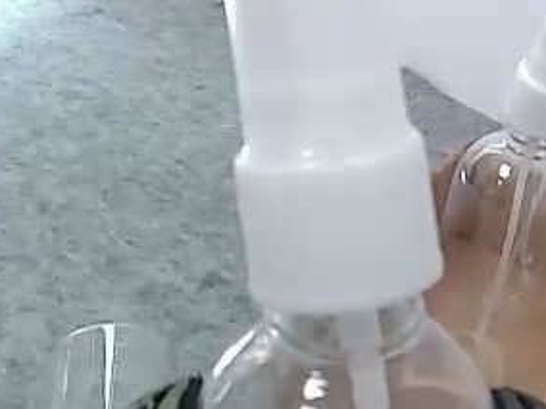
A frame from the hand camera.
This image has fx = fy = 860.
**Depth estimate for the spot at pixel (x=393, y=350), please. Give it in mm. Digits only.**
104

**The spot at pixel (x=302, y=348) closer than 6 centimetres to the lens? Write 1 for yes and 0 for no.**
0

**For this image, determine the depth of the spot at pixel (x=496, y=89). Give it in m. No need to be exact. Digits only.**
0.53

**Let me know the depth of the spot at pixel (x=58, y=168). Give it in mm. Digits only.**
419

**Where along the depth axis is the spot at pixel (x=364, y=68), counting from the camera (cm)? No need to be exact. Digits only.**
9

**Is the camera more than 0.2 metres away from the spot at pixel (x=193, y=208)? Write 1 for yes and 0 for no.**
1

